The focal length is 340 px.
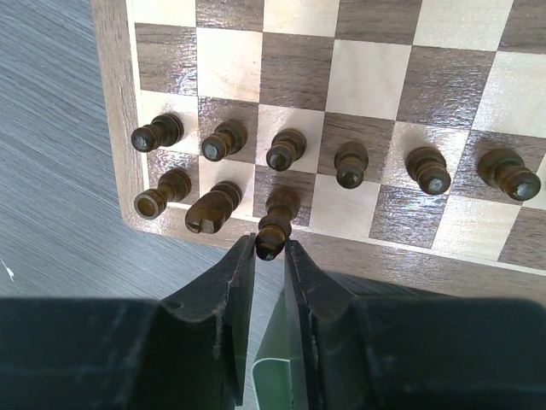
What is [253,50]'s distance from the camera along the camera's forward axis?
5.69 inches

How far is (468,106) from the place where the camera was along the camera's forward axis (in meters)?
0.134

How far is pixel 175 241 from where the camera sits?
0.231 meters

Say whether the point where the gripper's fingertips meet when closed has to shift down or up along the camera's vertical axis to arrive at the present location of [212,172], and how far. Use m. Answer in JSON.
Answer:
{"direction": "up", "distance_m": 0.035}

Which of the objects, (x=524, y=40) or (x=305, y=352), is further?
(x=524, y=40)

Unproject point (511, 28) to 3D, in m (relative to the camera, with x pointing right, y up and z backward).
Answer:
(0.087, 0.064, -0.121)

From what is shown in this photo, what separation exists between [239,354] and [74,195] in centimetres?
19.1

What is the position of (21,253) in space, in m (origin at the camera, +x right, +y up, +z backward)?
(-0.210, -0.040, -0.275)

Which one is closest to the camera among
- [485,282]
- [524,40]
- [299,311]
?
[299,311]

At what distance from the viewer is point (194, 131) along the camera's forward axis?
6.57 inches

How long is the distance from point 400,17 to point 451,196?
7.9 cm

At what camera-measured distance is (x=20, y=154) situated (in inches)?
9.12

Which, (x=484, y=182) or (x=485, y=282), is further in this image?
(x=485, y=282)

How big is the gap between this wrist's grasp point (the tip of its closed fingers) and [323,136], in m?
0.056

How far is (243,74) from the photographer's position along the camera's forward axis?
0.491ft

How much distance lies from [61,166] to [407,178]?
221 mm

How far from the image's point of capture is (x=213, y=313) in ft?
0.217

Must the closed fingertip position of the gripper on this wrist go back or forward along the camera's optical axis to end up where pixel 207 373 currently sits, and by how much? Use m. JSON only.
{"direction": "back", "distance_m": 0.087}

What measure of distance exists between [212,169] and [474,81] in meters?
0.123

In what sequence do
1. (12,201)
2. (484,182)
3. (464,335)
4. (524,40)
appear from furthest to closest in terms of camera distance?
(12,201)
(484,182)
(524,40)
(464,335)

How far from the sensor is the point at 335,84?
0.143 meters

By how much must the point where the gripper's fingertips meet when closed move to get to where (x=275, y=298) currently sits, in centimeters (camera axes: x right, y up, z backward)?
(0.4, -4.7, -8.2)

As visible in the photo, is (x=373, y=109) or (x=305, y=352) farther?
(x=373, y=109)

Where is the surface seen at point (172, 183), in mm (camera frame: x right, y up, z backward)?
(-52, 11, -171)

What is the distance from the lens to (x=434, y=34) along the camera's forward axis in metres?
0.127

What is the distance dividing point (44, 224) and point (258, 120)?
20.3 cm

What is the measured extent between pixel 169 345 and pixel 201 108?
0.134 m
